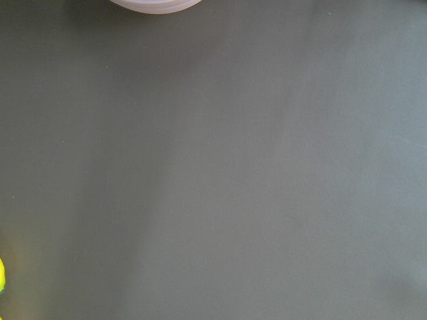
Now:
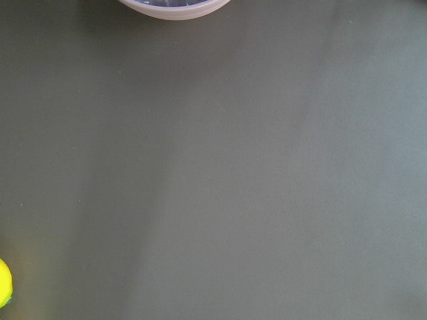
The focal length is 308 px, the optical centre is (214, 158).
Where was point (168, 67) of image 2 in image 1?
[153, 60]
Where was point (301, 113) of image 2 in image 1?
[283, 102]
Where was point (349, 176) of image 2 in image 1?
[333, 163]
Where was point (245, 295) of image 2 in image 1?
[233, 282]
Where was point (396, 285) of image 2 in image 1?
[381, 269]
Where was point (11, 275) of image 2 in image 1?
[4, 266]
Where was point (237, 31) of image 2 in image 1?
[219, 24]
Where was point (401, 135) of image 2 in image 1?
[382, 122]
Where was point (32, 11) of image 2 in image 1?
[20, 9]
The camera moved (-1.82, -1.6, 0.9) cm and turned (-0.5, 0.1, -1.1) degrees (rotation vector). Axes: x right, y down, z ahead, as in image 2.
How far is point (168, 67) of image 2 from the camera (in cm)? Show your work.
Same point in image 1: (153, 60)
Lens distortion: small
Without the rotation = (153, 60) rotated by (0.5, -0.1, 1.1) degrees = (154, 56)
Parallax in x = 154 - 168 = -14 px
Pixels from centre = 154 - 214 = -60 px
Depth = (focal length * move right - pixels from centre * move ahead) / parallax = (308 * (-1.82) - (-60) * 0.9) / (-14) = (-560.56 - (-54)) / (-14) = -506.56 / (-14) = 36.2 cm
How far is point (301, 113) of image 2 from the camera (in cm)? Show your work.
Same point in image 1: (283, 102)
Lens distortion: small
Without the rotation = (283, 102) rotated by (0.5, -0.1, 1.1) degrees = (284, 101)
Parallax in x = 284 - 301 = -17 px
Pixels from centre = 284 - 214 = 70 px
Depth = (focal length * move right - pixels from centre * move ahead) / parallax = (308 * (-1.82) - 70 * 0.9) / (-17) = (-560.56 - 63) / (-17) = -623.56 / (-17) = 36.7 cm
